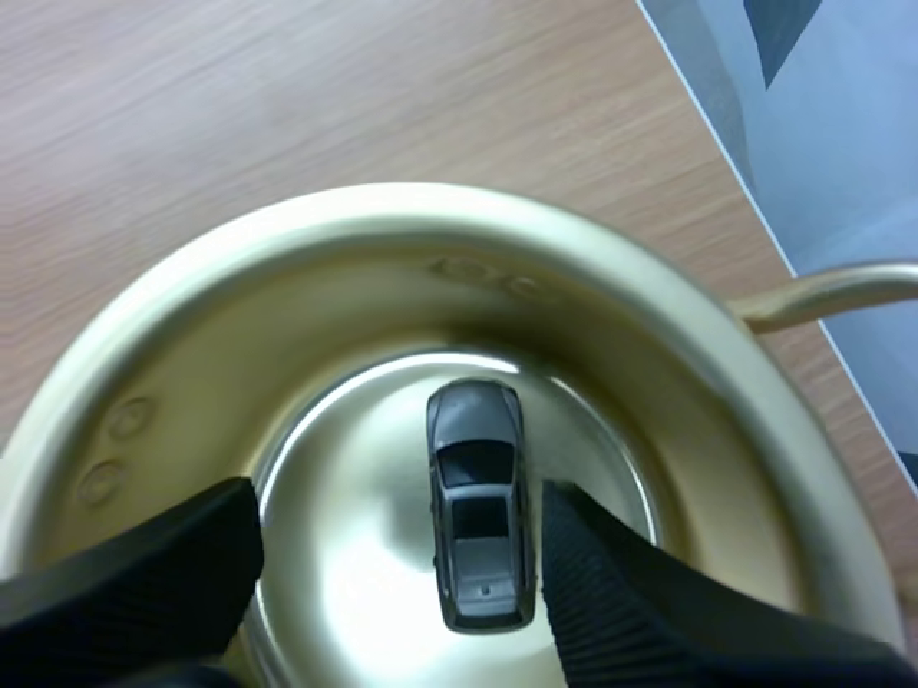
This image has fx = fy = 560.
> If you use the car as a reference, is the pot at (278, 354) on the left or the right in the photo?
left
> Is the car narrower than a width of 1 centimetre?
no
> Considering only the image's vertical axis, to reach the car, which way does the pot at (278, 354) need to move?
down
